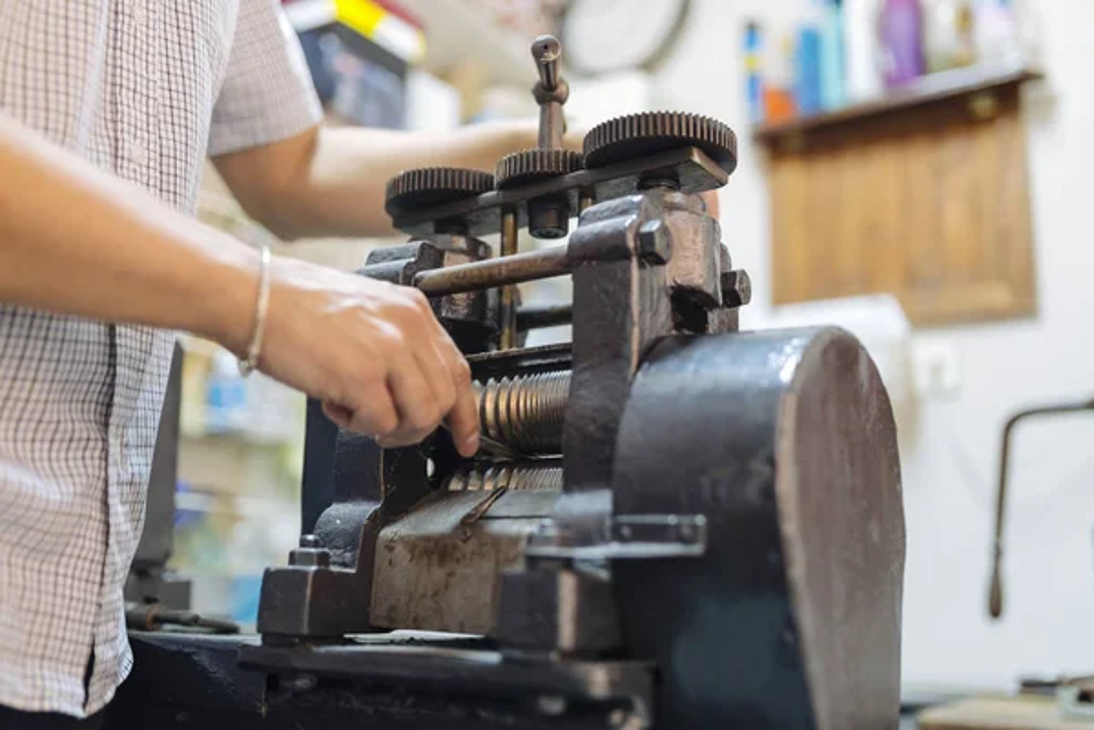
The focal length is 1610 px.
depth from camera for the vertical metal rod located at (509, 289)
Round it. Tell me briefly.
It's 112 centimetres away.
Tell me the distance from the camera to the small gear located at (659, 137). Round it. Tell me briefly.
Approximately 97 centimetres.
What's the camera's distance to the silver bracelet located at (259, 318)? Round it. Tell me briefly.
Roughly 90 centimetres from the viewpoint.
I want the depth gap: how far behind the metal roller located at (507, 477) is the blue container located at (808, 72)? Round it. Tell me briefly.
Just about 165 centimetres.
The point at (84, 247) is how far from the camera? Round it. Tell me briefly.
85 centimetres, roughly.
